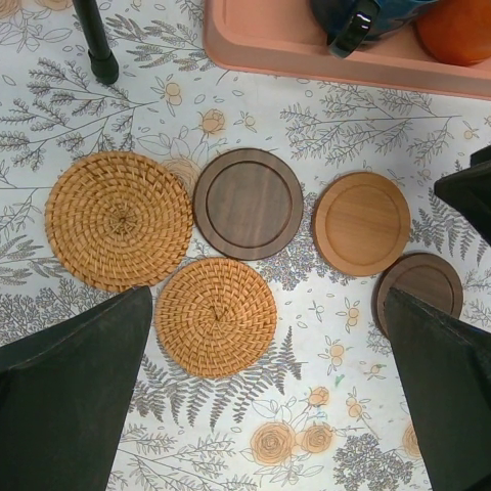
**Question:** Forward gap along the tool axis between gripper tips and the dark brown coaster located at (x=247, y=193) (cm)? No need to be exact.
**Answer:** 16 cm

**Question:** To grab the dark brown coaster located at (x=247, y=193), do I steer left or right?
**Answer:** Left

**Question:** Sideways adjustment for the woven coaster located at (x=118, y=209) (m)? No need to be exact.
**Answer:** Left 0.12 m

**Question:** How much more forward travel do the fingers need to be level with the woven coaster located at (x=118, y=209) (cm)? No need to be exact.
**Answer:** 13 cm

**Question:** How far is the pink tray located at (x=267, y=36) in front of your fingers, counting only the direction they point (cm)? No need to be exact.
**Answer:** 24 cm

